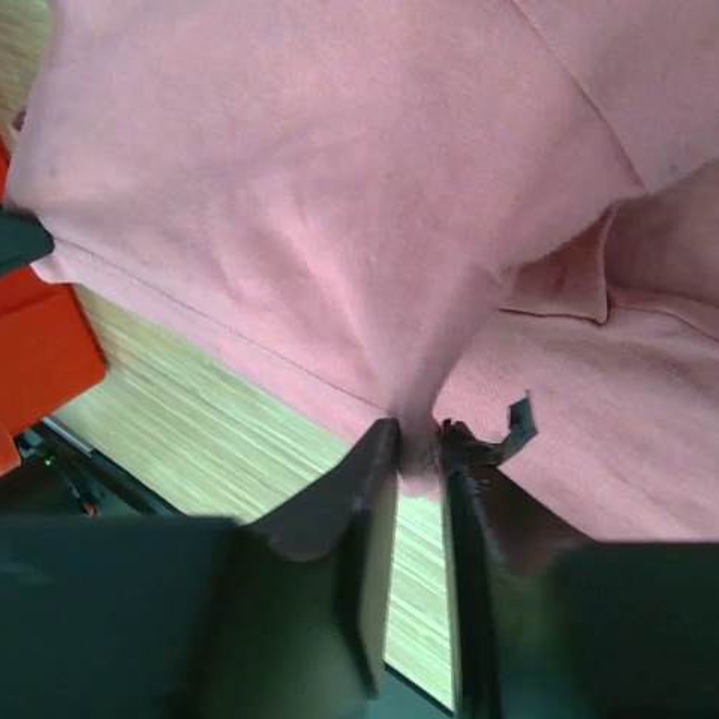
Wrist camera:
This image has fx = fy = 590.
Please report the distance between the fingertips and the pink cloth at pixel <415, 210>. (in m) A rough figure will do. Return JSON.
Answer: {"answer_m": 0.05}
